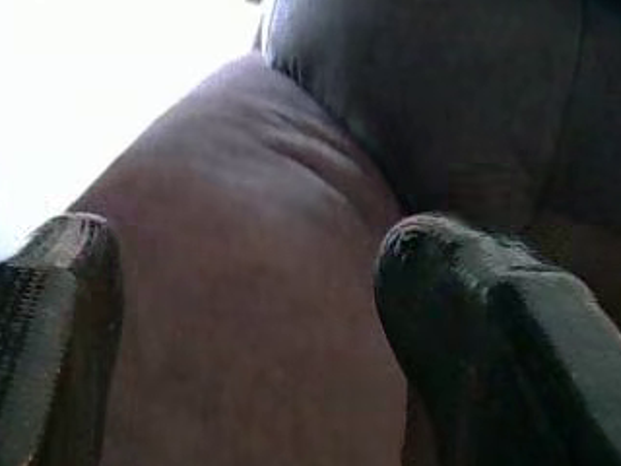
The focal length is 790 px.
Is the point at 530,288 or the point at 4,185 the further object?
the point at 4,185

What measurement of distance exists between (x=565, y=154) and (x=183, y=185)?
1.248 ft

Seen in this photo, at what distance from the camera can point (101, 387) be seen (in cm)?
9.1

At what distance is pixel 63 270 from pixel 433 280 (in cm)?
4.2

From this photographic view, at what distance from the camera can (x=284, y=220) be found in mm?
549

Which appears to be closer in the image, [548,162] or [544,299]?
[544,299]

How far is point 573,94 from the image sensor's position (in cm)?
73.1

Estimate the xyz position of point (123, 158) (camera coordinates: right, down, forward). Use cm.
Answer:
(-14.4, -5.7, 58.2)

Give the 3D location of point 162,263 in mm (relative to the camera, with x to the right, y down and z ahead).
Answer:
(-87, 17, 447)

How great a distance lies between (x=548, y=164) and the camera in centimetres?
74.2

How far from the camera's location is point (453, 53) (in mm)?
718

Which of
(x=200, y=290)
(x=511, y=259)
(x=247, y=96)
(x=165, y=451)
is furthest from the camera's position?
(x=247, y=96)

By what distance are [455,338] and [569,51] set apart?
0.70 m

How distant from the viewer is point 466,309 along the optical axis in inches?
3.26

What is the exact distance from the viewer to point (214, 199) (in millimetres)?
531

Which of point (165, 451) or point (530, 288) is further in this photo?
point (165, 451)

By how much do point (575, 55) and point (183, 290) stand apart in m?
0.47

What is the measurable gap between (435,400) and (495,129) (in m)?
0.66

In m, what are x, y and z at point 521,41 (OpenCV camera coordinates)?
(0.186, -0.173, 0.722)

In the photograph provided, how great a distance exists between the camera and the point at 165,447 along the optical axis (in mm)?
355

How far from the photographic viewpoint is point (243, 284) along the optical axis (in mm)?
465

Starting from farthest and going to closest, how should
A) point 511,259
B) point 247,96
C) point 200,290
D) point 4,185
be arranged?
1. point 4,185
2. point 247,96
3. point 200,290
4. point 511,259

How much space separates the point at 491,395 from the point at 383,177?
26.26 inches
